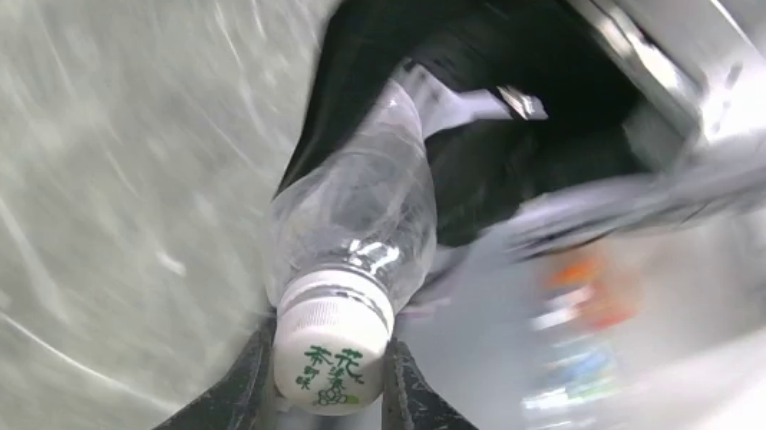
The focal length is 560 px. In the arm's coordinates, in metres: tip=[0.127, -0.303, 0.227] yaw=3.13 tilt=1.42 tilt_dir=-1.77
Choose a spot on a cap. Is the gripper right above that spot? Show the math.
Cap: at (333, 331)
Where the gripper would land: (340, 348)
Gap right in the image ≈ -0.016 m
Gap up in the image ≈ -0.003 m
Image right, in the arm's axes = (cos(yaw), sin(yaw)) = (cos(3.13), sin(3.13)) = (-1.000, 0.012)
Image up, in the arm's axes = (-sin(yaw), cos(yaw)) = (-0.012, -1.000)
Move = gap right × image right + gap up × image up = -0.016 × (-1.000, 0.012) + (-0.003) × (-0.012, -1.000) = (0.016, 0.003) m
New position = tip + move = (0.127, -0.303) + (0.016, 0.003) = (0.143, -0.300) m
Distance to move = √(0.016² + 0.003²) = 0.016 m
Lined up (within 0.02 m)? 0.016 < 0.02, so yes
